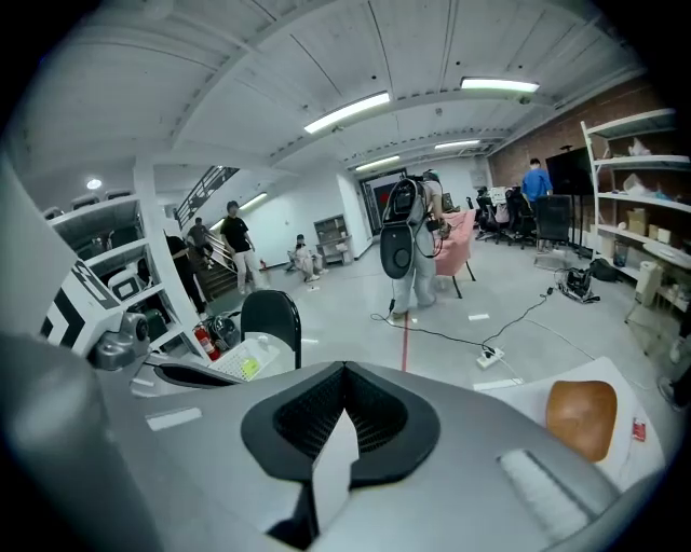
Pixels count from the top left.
Prompt: how far away is the point at <284, 341> from the camera in this shot
Response: About 550 mm from the camera.

Prompt: how far away is the point at <256, 313> from the camera in this shot
Response: About 661 mm from the camera.

Prompt: how far away is the point at <454, 273> from the camera in this shot
Response: About 1515 mm from the camera.

